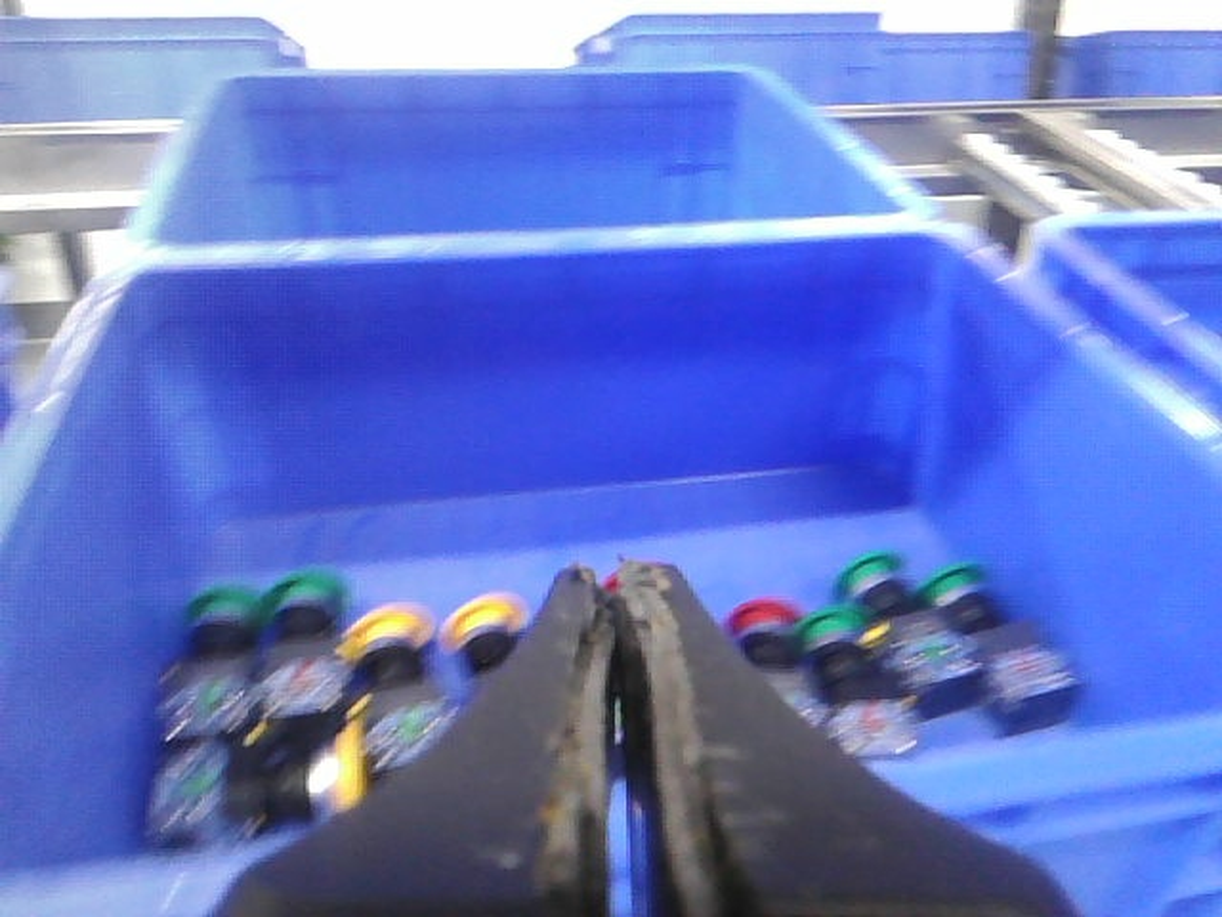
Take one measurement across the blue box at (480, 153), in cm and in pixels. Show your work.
Physical span ~ 43.1 cm
Edges: (171, 160), (864, 145)
Span in the image = sqrt((864 - 171)**2 + (160 - 145)**2) = 693 px
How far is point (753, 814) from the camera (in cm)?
6.2
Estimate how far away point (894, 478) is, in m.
0.57
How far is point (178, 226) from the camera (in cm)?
51.6
